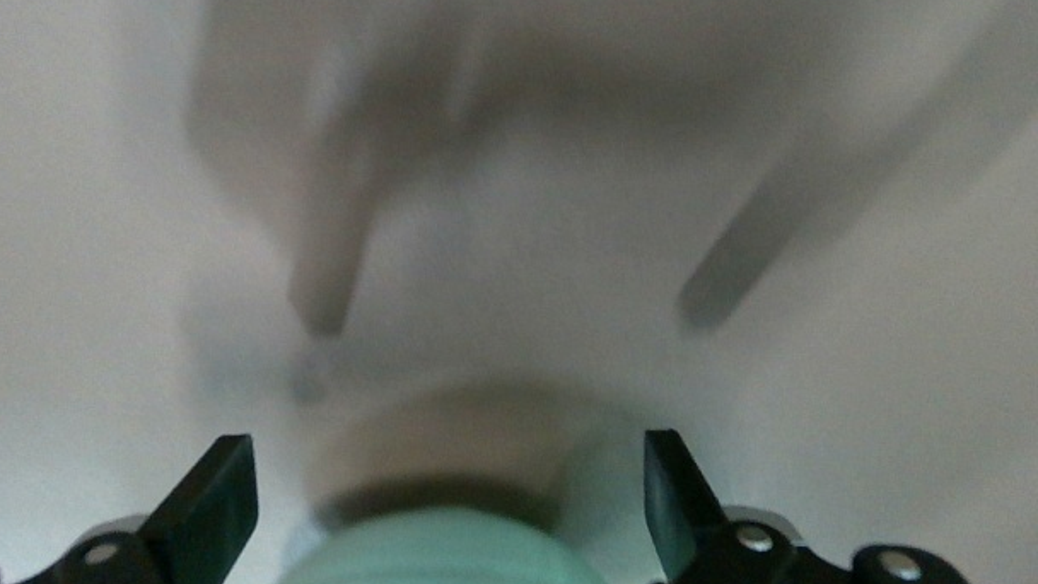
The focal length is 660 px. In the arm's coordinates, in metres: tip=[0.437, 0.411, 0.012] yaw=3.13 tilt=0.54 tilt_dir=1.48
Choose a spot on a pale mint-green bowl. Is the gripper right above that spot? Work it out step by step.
Pale mint-green bowl: pixel (425, 555)
Where the gripper would land: (456, 388)
Error right in the image: about -0.009 m
Error up in the image: about -0.043 m
Image right, in the arm's axes = (cos(yaw), sin(yaw)) = (cos(3.13), sin(3.13)) = (-1.000, 0.012)
Image up, in the arm's axes = (-sin(yaw), cos(yaw)) = (-0.012, -1.000)
Move = error right * image right + error up * image up = -0.009 * (-1.000, 0.012) + (-0.043) * (-0.012, -1.000) = (0.010, 0.043) m
Target = tip + move = (0.437, 0.411) + (0.010, 0.043) = (0.447, 0.454) m
Length of the move = sqrt(0.010^2 + 0.043^2) = 0.044 m
Lined up (within 0.02 m)? 0.044 >= 0.02, so no
